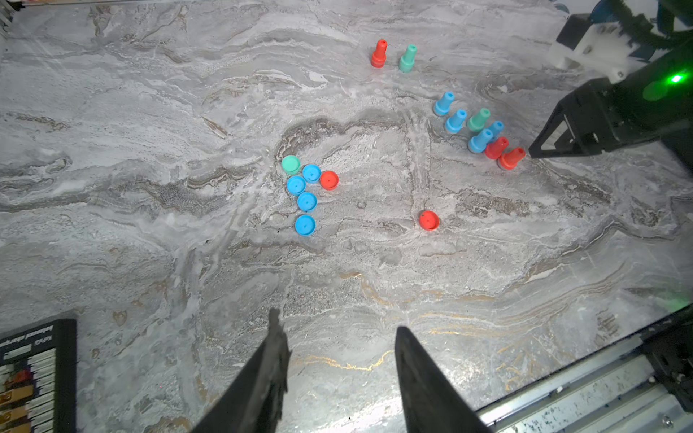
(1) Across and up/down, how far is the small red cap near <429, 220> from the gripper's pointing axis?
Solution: right 12.5 centimeters, down 8.6 centimeters
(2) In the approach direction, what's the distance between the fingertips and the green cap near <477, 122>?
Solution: 34.8 centimeters
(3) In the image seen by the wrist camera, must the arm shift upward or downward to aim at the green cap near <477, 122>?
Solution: up
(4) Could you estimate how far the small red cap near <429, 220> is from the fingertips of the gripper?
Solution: 27.8 centimeters
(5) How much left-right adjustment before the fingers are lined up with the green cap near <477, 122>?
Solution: right 22.3 centimeters
